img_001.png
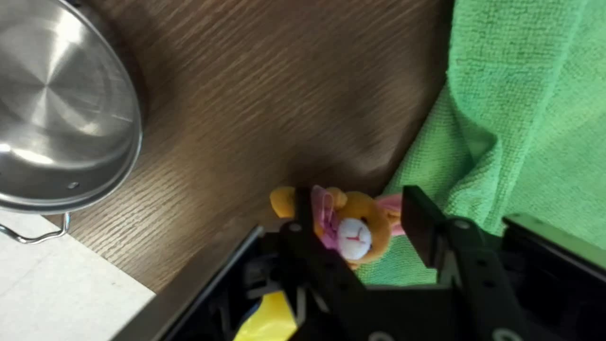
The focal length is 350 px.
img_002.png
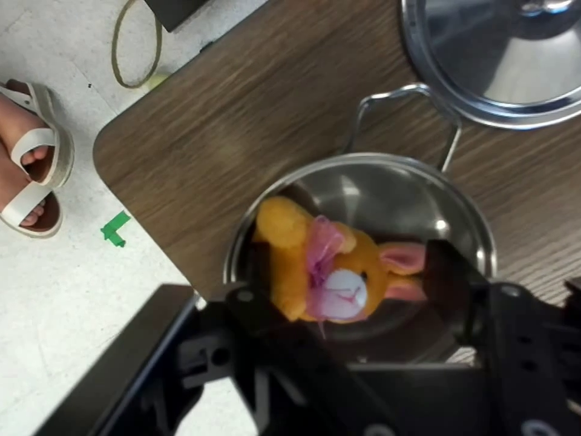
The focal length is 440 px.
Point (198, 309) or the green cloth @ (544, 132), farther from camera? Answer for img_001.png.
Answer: green cloth @ (544, 132)
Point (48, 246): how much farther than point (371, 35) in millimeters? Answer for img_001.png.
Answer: 45
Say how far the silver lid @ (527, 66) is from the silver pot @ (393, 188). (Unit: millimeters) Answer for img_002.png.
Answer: 61
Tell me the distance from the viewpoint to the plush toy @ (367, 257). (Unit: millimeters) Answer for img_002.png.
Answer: 153
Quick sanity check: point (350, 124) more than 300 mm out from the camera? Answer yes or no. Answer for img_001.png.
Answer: No
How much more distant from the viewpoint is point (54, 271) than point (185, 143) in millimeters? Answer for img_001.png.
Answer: 36
